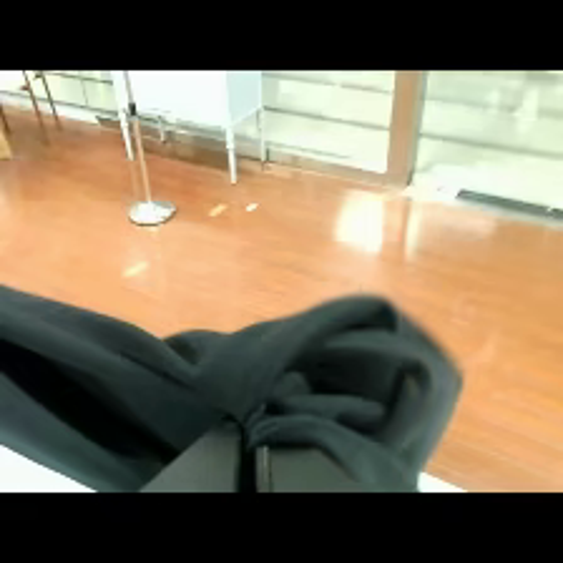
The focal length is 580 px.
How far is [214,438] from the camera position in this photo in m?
0.166

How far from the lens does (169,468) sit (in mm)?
142
